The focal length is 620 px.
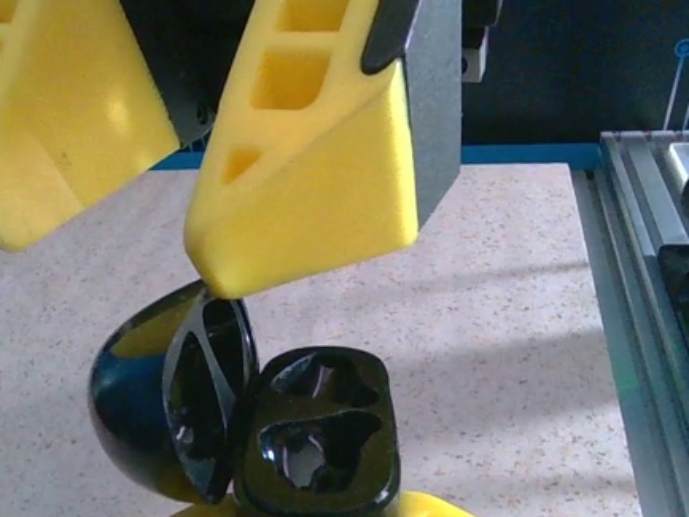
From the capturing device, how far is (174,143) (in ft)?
0.512

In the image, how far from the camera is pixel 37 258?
60.3 cm

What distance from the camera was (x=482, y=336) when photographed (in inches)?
17.84

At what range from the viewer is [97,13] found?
0.408 ft

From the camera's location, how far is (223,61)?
0.520ft

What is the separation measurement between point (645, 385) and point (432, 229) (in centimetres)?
22.4

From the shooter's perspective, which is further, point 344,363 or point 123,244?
point 123,244

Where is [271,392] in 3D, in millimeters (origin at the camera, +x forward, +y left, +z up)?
(85, 10, -19)

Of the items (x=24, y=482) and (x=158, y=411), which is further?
(x=24, y=482)

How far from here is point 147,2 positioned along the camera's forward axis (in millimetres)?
139

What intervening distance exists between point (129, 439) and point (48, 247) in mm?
618

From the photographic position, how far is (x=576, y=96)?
2.170ft

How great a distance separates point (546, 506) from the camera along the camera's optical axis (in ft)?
1.113

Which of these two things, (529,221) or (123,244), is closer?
(529,221)

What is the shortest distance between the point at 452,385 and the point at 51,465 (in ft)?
0.899

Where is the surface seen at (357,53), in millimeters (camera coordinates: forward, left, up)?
(85, -2, 27)

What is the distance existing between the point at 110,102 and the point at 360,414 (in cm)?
9.0

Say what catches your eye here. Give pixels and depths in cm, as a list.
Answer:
- glossy black charging case (319, 460): 7.9 cm
